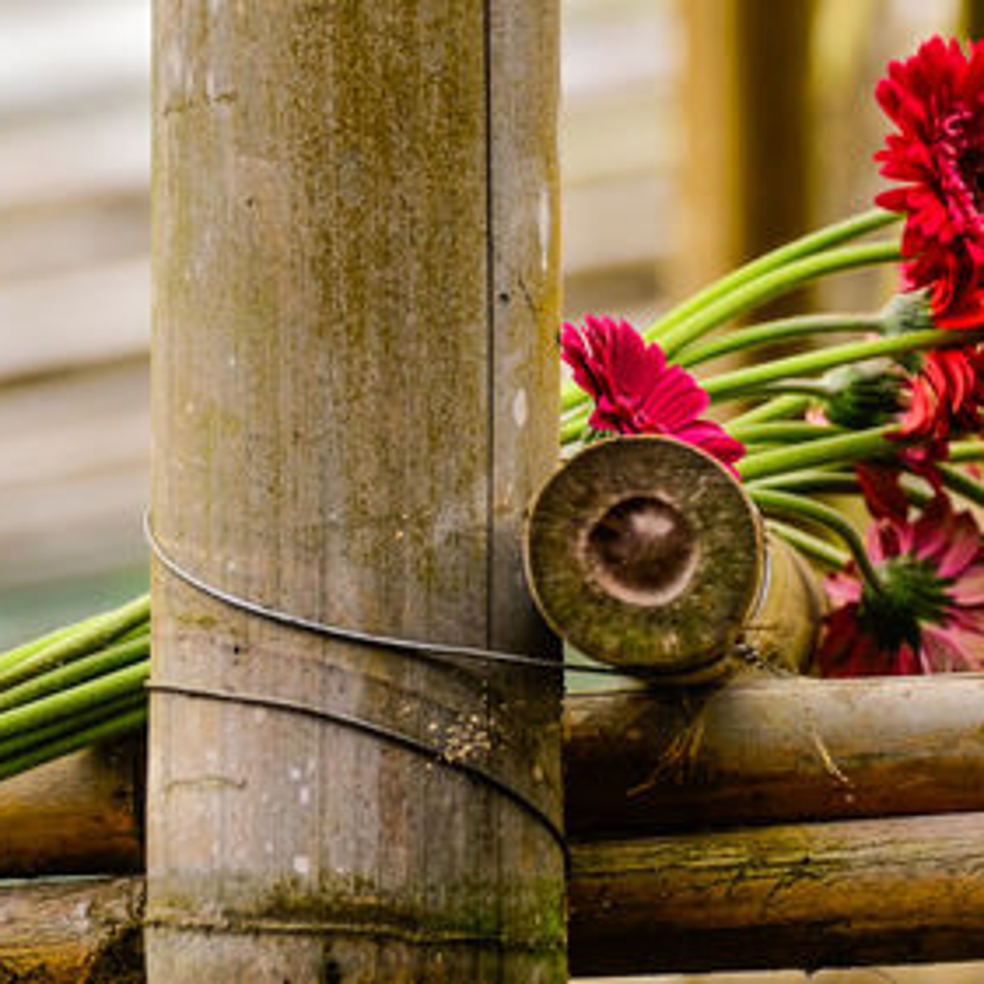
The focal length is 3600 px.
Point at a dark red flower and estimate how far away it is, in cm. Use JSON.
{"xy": [971, 173], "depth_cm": 130.2}
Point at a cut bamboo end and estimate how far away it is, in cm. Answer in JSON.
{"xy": [667, 565], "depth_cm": 117.4}
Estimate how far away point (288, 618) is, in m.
1.187
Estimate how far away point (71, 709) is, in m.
1.268
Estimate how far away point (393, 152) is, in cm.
118.9
